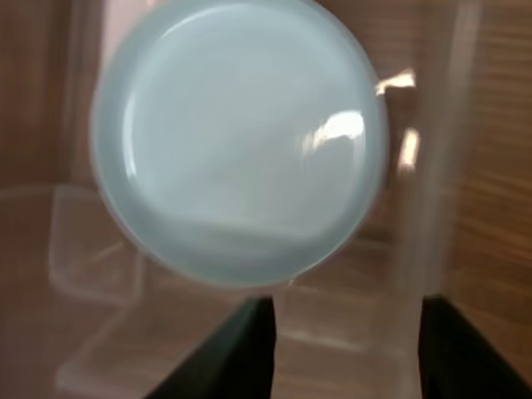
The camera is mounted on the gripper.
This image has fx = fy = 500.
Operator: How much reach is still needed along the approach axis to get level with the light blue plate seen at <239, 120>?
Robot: about 223 mm
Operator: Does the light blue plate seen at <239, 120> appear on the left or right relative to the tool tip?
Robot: left
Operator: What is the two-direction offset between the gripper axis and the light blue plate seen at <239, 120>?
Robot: 65 mm to the left; 47 mm down
